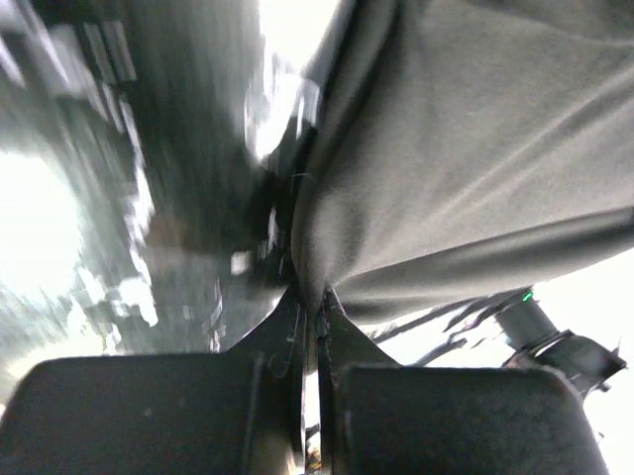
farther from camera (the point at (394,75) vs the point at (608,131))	point at (608,131)
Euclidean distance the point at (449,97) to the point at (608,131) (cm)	9
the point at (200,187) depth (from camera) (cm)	9
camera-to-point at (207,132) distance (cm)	7
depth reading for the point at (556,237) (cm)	21
